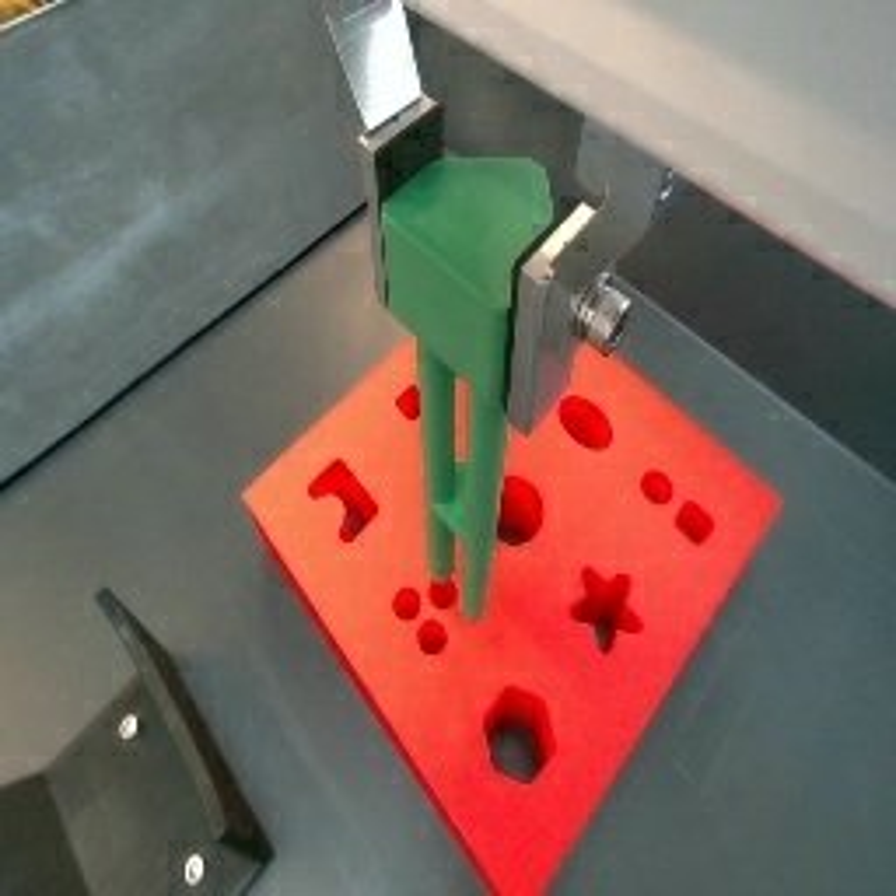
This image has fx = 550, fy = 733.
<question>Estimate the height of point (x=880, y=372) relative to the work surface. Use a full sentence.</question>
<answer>Relative to the work surface, the height of point (x=880, y=372) is 5 centimeters.</answer>
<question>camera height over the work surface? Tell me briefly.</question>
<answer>The lens's height over the work surface is 33 centimeters.</answer>
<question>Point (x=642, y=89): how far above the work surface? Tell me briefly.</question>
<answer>Point (x=642, y=89) is 28 centimeters above the work surface.</answer>
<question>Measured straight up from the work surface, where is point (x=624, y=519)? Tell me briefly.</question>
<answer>Point (x=624, y=519) is 5 centimeters above the work surface.</answer>
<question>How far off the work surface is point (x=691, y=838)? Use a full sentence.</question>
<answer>Measured up from the work surface, point (x=691, y=838) is at 0 centimeters.</answer>
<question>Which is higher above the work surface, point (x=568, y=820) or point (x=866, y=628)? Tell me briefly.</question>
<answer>Of point (x=568, y=820) and point (x=866, y=628), point (x=568, y=820) is higher.</answer>
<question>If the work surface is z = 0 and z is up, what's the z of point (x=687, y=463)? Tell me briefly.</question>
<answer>Point (x=687, y=463) is 5 centimeters above the work surface.</answer>
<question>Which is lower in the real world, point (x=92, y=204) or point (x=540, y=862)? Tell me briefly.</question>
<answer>The one that's lower is point (x=540, y=862).</answer>
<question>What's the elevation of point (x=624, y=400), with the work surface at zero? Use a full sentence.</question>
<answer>Measured up from the work surface, point (x=624, y=400) is at 5 centimeters.</answer>
